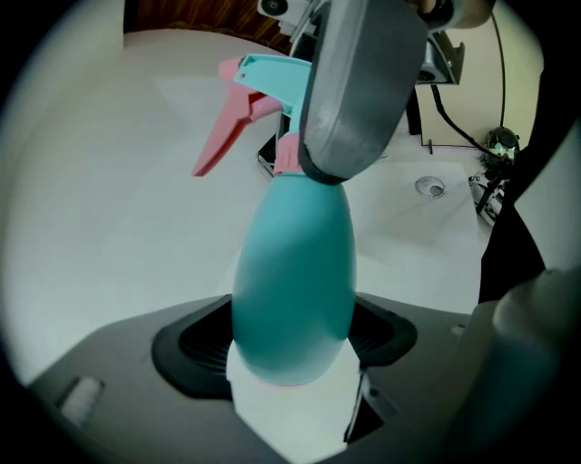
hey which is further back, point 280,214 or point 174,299 Point 174,299
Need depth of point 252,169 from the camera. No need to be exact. 118 cm
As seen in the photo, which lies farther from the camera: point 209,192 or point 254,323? Point 209,192
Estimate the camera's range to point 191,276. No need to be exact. 92 cm
